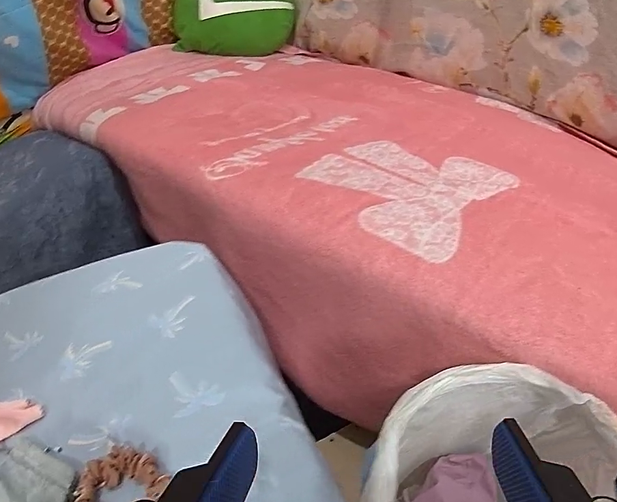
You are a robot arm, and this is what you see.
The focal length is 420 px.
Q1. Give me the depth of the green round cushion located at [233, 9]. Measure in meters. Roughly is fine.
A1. Approximately 1.01 metres.

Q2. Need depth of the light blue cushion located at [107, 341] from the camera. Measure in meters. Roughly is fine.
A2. Approximately 0.35 metres.

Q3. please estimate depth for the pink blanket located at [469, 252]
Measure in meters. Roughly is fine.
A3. Approximately 0.40 metres.

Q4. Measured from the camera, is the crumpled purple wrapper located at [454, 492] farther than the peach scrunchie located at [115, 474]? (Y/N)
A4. Y.

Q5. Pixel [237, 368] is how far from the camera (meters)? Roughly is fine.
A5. Approximately 0.33 metres.

